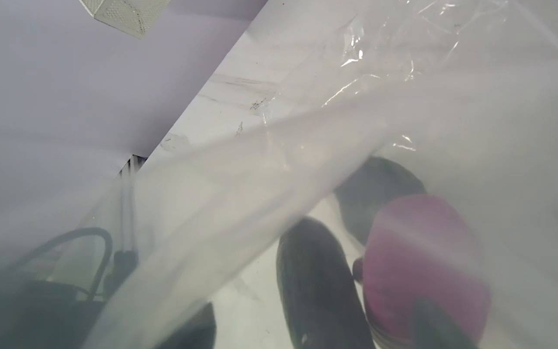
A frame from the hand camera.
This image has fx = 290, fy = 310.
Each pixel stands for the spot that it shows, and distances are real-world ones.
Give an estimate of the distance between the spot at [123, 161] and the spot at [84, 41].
9.3 inches
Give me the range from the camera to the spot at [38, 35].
17.8 inches
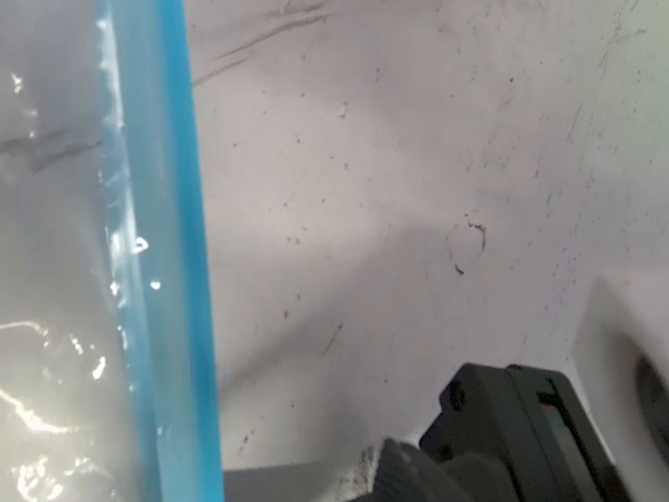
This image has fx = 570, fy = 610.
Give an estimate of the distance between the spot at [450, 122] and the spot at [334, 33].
2.5 inches
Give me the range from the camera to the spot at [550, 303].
11.6 inches
